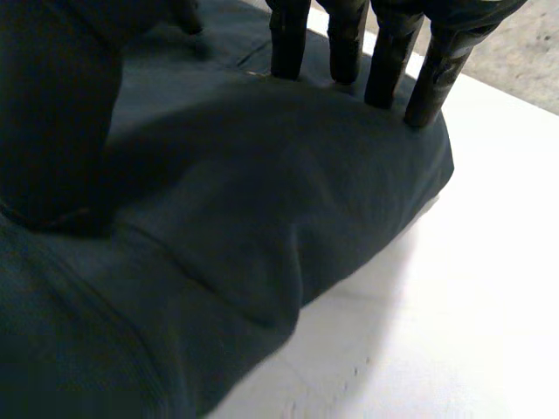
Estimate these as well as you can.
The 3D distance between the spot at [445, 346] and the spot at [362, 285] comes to 41 mm.
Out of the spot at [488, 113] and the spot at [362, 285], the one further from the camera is the spot at [488, 113].
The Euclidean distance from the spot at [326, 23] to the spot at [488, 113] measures 296 mm.
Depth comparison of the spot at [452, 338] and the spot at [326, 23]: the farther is the spot at [326, 23].
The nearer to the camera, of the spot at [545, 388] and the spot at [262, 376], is the spot at [262, 376].
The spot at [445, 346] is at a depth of 140 mm.
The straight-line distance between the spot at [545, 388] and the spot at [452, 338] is 38 mm.
